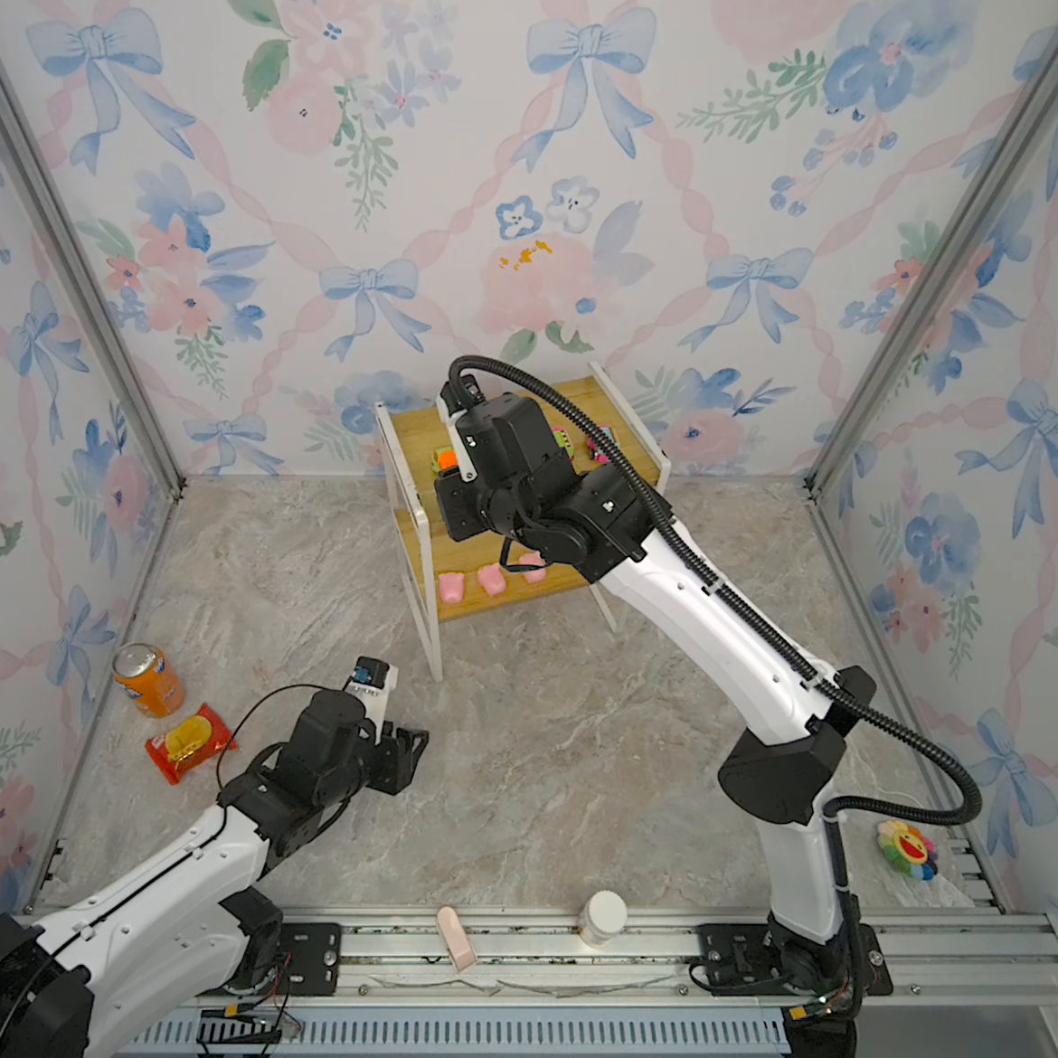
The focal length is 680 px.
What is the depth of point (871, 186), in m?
0.864
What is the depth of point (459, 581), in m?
0.866
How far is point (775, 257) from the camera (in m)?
0.940
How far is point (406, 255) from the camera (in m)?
0.945
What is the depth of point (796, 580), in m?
1.090
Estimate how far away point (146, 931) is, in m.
0.479
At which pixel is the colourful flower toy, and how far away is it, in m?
(913, 854), 0.811 m
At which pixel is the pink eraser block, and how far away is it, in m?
(452, 924), 0.754 m
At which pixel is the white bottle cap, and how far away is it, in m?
(605, 915), 0.717 m
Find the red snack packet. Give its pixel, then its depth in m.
(195, 742), 0.881 m
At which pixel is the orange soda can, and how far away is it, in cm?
(147, 675), 86.7 cm
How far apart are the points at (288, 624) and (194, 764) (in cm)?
24.1
